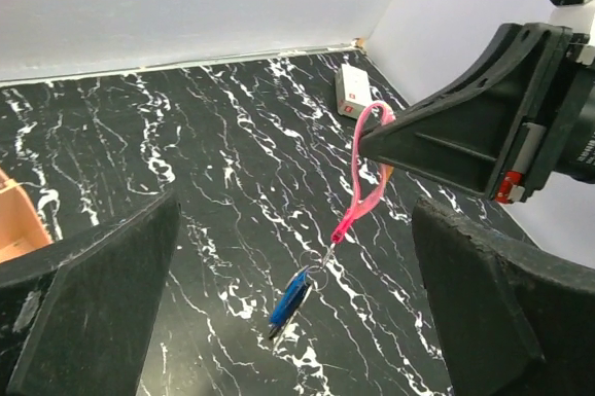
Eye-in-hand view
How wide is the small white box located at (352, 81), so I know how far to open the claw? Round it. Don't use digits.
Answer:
six centimetres
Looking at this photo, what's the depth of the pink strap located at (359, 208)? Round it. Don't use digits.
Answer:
twenty-eight centimetres
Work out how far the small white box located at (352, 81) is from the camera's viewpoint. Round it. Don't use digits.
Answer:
seventy-five centimetres
